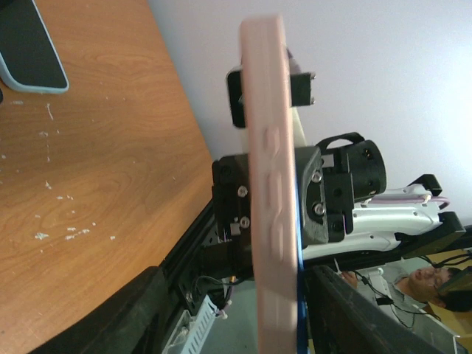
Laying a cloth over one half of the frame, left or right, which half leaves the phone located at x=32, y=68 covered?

left

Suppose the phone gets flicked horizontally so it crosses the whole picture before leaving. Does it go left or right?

right

